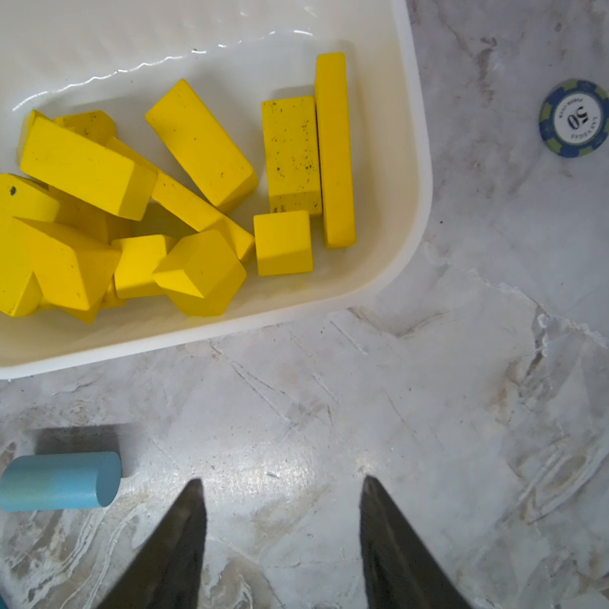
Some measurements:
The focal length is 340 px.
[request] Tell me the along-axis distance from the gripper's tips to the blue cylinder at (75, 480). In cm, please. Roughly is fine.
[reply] 7 cm
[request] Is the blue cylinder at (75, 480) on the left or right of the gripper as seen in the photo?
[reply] left
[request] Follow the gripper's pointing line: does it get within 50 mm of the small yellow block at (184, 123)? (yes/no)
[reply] no
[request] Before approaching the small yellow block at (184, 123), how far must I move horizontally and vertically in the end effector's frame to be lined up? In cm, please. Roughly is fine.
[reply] 5 cm to the left / 9 cm up
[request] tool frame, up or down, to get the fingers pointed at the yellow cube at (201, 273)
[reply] up
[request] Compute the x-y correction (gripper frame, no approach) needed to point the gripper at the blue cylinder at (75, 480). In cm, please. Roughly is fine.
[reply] 12 cm to the left / 9 cm down
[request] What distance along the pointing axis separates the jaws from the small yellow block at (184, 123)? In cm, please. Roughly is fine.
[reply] 13 cm
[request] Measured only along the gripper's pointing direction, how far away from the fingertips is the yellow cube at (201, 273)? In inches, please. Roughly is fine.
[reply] 4 in
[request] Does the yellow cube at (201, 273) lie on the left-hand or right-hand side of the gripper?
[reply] left
